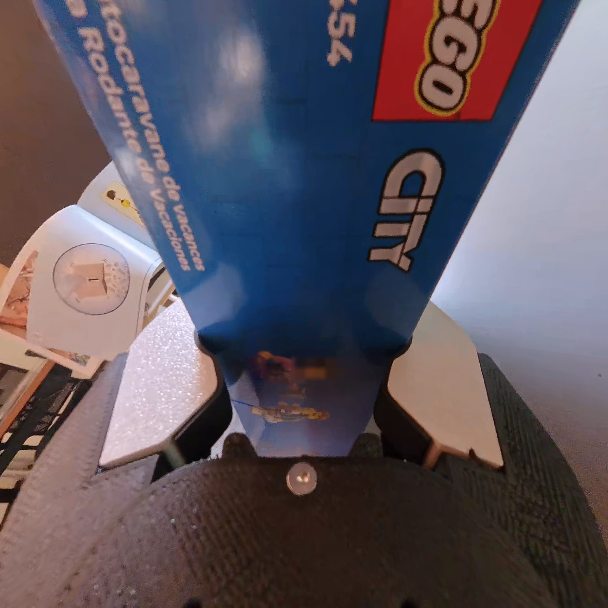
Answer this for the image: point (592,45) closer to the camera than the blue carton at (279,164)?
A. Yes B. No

B

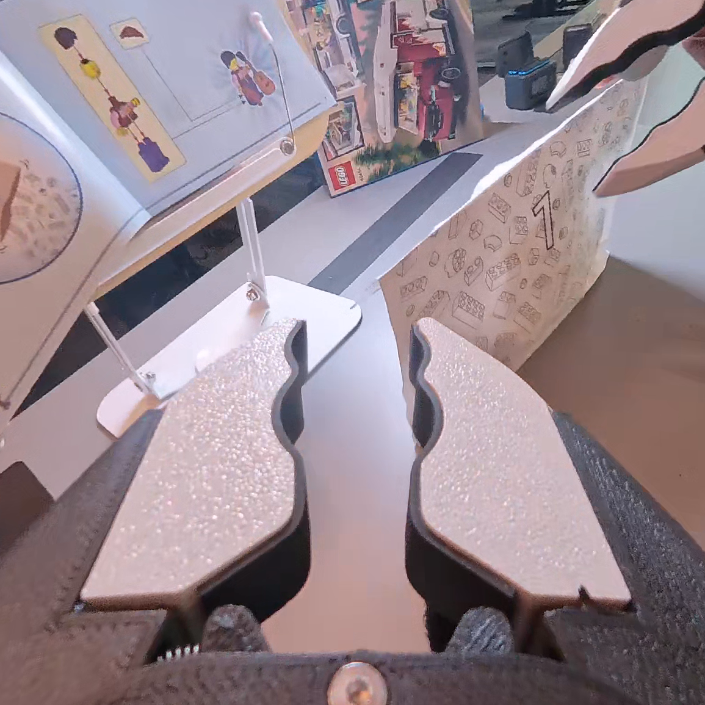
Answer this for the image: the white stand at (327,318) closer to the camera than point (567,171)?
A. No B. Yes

A

